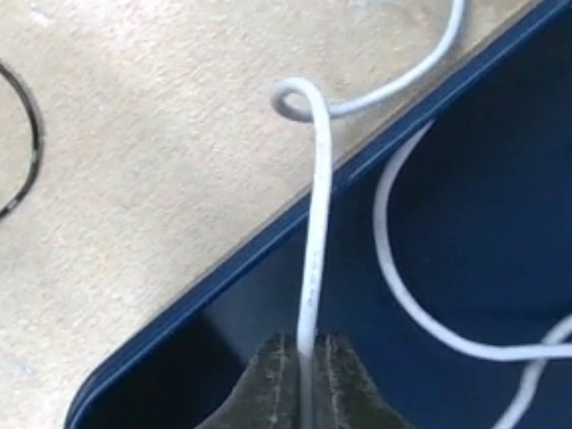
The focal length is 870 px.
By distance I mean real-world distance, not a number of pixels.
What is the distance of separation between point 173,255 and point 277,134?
0.038m

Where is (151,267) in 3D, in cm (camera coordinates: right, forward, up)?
(-3.2, 20.7, -1.3)

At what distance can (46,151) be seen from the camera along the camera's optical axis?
0.206 metres

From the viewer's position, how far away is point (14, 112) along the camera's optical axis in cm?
20.5

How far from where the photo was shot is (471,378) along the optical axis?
0.202m

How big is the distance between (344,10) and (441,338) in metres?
0.078

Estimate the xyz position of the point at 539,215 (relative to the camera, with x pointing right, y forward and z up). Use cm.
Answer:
(5.9, 19.8, 0.0)

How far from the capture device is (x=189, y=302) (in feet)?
0.491

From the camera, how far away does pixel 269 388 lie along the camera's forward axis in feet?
0.367

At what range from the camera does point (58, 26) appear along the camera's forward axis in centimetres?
20.3

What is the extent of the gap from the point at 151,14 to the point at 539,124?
0.092 metres

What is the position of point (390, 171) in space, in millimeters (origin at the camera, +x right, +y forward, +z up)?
(24, 196, 10)

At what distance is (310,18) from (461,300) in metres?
0.074

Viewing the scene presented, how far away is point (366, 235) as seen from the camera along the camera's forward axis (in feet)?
0.657

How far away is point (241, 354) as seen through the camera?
204 mm

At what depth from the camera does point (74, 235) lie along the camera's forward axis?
0.207 metres

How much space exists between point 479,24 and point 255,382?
0.118 metres

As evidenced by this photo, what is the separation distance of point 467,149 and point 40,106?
10.0 cm
